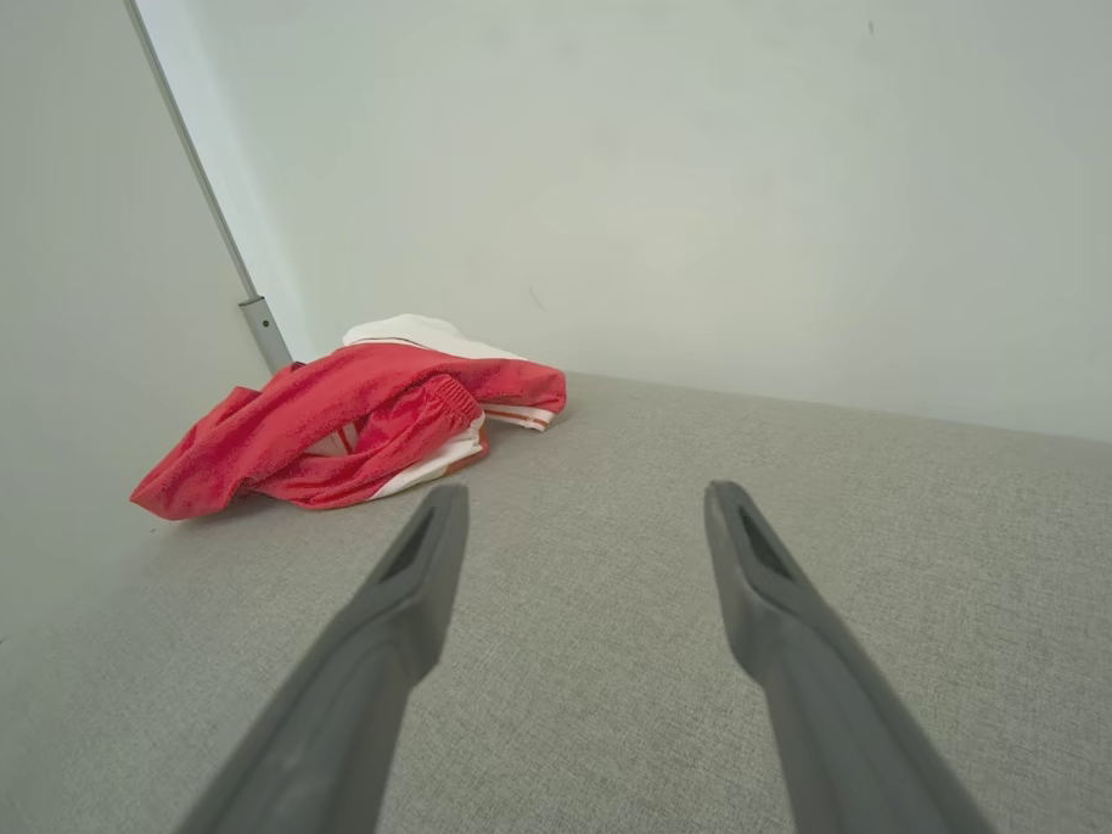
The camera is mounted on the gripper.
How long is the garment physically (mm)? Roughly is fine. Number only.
279
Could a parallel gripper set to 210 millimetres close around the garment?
Yes.
